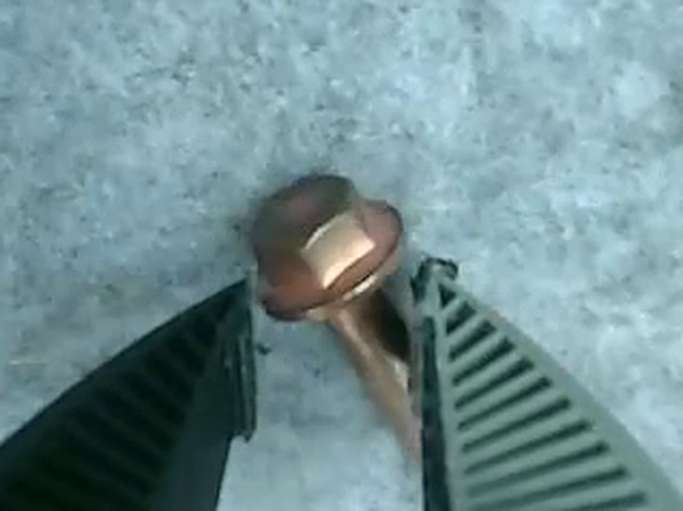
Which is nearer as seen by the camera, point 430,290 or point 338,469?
point 430,290

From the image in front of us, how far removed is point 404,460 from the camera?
0.487 feet

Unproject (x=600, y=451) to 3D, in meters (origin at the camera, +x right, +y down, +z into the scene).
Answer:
(0.025, 0.019, 0.097)

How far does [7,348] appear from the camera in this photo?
0.484ft

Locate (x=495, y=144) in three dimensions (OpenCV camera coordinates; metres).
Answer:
(0.019, -0.014, 0.120)

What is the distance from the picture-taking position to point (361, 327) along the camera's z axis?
5.05 inches

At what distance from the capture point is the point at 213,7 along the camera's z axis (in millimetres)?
116

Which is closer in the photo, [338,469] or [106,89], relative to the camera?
[106,89]

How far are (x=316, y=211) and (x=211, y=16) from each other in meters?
0.027

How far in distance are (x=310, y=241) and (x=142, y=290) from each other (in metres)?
0.035

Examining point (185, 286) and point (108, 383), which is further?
point (185, 286)

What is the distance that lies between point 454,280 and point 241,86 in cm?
3.8

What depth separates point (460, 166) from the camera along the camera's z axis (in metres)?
0.122

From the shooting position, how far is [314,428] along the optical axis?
14.8 cm

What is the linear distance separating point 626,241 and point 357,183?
3.4 cm

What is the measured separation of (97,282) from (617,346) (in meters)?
0.072

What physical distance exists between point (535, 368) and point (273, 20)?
0.051m

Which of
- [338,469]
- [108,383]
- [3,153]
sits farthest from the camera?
[338,469]

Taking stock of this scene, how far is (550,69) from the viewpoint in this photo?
115mm

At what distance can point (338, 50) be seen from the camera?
0.116m

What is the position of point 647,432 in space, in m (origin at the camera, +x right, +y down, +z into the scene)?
(0.042, 0.024, 0.140)

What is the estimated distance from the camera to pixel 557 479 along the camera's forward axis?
0.093 m

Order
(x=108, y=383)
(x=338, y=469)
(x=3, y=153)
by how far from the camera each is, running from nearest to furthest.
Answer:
(x=108, y=383) → (x=3, y=153) → (x=338, y=469)
